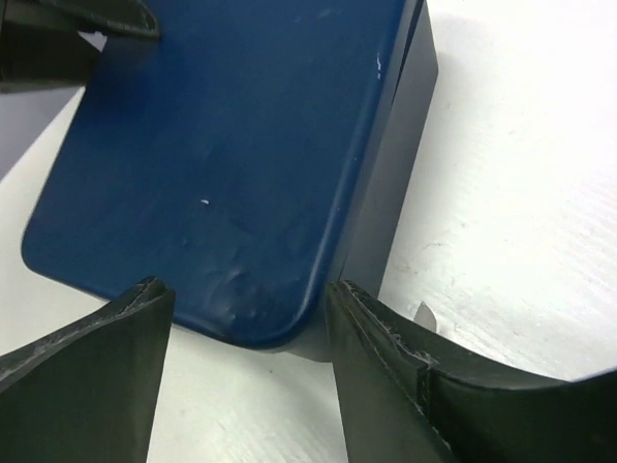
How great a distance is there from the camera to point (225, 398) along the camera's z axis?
22.0 cm

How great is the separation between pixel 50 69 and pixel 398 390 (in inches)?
10.98

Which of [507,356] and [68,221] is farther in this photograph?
[68,221]

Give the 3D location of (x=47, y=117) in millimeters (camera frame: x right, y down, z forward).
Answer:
(-266, -116, 426)

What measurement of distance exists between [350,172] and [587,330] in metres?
0.11

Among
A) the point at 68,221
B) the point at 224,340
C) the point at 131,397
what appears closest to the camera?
the point at 131,397

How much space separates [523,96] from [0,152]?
1.473ft

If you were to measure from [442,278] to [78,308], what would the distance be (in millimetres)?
225

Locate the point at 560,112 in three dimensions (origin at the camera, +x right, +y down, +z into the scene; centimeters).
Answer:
(11.5, -5.5, 21.9)

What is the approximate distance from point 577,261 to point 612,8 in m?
0.13

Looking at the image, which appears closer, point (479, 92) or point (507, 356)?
point (507, 356)

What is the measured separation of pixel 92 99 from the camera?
245 mm

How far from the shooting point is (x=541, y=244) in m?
0.20

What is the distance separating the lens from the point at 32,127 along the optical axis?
0.42 metres

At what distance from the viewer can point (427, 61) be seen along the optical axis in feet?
0.75

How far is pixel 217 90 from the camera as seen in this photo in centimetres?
20.8

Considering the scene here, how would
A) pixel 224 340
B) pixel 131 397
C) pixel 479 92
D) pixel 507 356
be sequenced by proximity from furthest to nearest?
1. pixel 479 92
2. pixel 507 356
3. pixel 224 340
4. pixel 131 397

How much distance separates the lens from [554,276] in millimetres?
192

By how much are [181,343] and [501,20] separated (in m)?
0.25

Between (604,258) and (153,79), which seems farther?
(153,79)

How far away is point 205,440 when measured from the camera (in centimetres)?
21.4

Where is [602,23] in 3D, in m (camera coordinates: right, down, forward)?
(0.139, -0.100, 0.230)

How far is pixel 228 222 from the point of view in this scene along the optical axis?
17.9 centimetres
